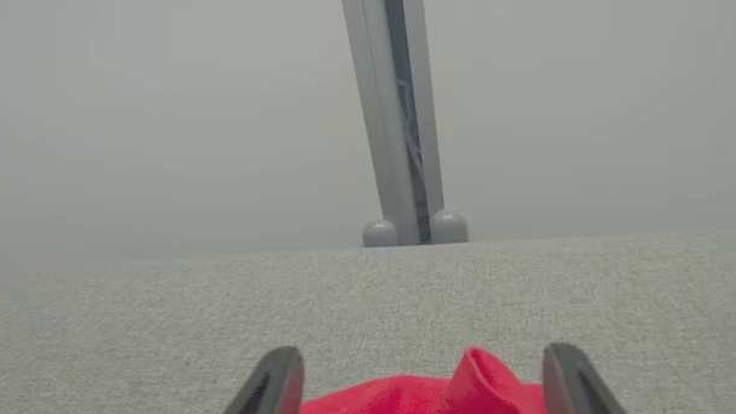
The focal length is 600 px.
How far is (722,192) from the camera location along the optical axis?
0.581 meters

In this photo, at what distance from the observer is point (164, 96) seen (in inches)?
25.23

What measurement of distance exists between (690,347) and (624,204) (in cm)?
40.7

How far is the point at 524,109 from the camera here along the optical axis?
1.928 feet

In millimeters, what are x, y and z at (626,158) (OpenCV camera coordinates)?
(251, -48, 587)

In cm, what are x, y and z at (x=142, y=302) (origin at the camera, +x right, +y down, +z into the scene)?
(-12.3, 5.3, 33.3)

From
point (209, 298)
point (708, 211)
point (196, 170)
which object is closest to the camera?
point (209, 298)

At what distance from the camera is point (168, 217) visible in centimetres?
70.6

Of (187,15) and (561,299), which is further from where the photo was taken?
(187,15)

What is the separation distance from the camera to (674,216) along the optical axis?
600mm

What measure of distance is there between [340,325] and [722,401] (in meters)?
0.162

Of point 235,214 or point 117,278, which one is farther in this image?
point 235,214

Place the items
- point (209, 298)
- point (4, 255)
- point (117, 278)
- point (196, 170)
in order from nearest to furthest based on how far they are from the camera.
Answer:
1. point (209, 298)
2. point (117, 278)
3. point (196, 170)
4. point (4, 255)

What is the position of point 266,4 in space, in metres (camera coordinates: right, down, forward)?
(-0.090, -0.178, 0.584)

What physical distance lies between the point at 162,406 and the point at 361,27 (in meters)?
0.424

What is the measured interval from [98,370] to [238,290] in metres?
0.082

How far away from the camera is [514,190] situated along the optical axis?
0.625m

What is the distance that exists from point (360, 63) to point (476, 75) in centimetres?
10.9

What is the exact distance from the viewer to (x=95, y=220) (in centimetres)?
72.6

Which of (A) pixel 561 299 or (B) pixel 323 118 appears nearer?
(A) pixel 561 299

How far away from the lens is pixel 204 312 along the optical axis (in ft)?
1.015

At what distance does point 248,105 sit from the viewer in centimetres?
62.9

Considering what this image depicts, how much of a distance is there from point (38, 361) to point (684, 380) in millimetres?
287
